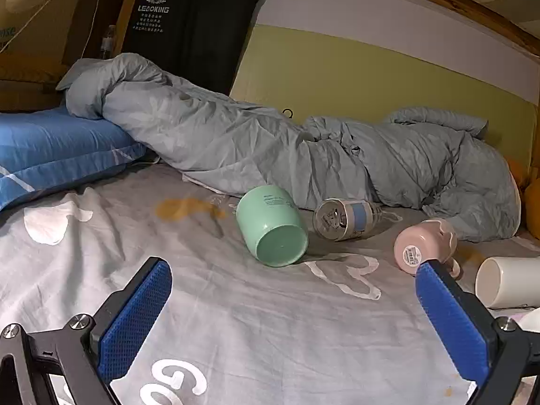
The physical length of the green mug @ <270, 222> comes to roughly 11.6 cm.
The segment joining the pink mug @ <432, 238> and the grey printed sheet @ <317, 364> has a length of 27.7 cm.
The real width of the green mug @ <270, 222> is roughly 7.9 cm.
